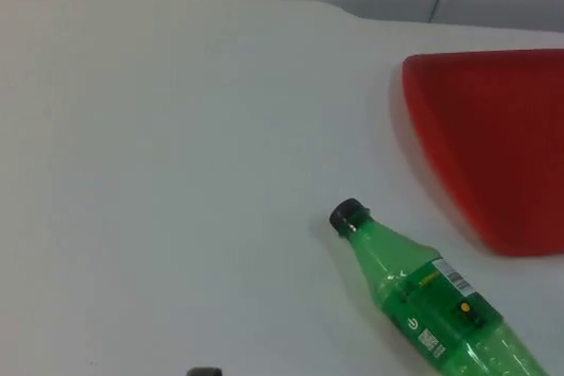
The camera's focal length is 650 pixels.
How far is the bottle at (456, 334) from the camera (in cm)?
43.9
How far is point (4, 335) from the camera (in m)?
0.453
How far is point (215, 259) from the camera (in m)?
0.510
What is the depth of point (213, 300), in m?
0.487
